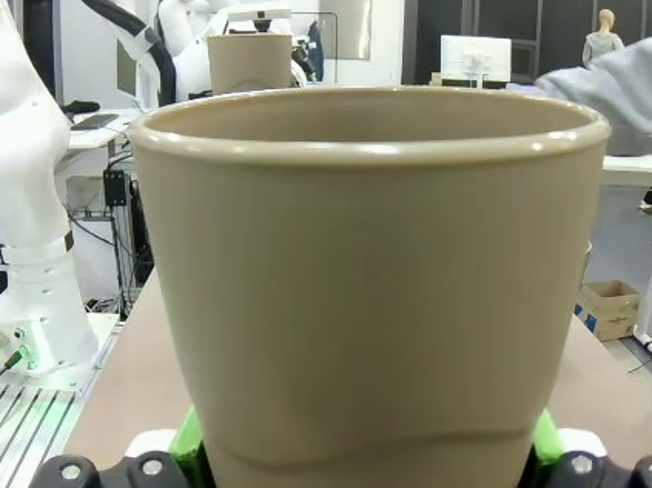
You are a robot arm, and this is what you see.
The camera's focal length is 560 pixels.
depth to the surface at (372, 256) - 0.06 m
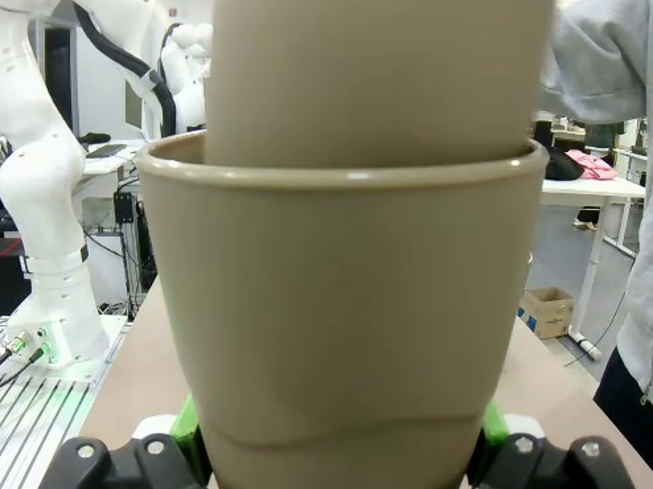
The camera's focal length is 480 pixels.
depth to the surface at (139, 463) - 0.09 m
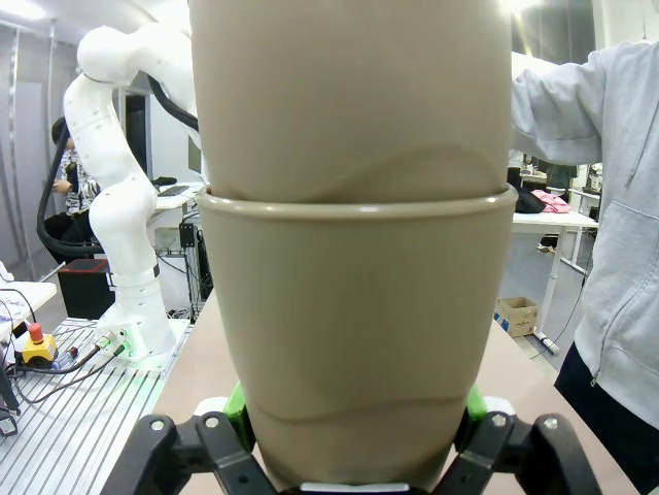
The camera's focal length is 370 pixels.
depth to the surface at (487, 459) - 0.08 m
